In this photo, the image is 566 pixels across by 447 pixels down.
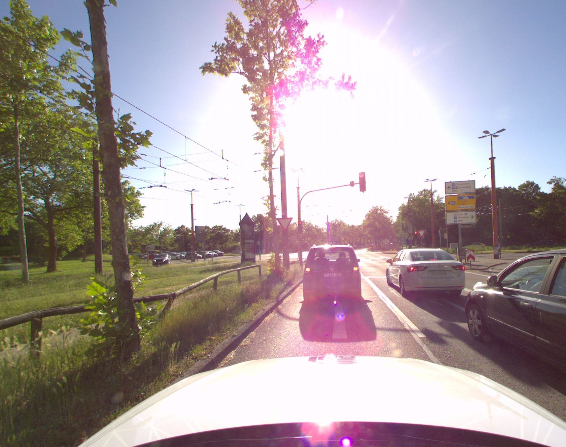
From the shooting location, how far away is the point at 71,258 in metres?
58.6

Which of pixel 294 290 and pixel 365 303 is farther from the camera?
pixel 294 290

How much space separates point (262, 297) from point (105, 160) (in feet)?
17.1

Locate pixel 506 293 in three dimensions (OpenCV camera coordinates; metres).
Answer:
(3.04, 0.93, 3.47)

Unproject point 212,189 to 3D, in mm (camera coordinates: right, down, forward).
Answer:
(-5319, -2563, 24260)

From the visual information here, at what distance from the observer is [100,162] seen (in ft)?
13.9

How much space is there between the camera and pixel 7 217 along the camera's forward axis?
111 ft

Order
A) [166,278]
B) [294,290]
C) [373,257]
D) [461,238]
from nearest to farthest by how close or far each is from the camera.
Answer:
[294,290] < [166,278] < [373,257] < [461,238]

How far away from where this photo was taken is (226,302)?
6.96m

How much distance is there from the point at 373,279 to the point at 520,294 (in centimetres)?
976

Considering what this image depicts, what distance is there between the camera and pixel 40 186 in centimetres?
2681

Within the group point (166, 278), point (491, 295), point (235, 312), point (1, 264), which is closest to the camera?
point (491, 295)

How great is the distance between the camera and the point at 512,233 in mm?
57955

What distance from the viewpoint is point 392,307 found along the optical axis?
6.69m

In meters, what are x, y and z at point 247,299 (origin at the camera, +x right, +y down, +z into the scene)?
(-0.88, 1.95, 7.64)

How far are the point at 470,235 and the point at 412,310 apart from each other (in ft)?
236

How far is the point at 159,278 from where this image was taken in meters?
17.1

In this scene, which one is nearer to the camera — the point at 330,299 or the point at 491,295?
the point at 491,295

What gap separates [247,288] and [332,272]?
2781 mm

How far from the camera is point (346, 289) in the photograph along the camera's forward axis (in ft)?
25.5

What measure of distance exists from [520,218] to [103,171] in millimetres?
69172

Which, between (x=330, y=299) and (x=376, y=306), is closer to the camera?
(x=376, y=306)

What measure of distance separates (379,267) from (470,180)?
944 centimetres
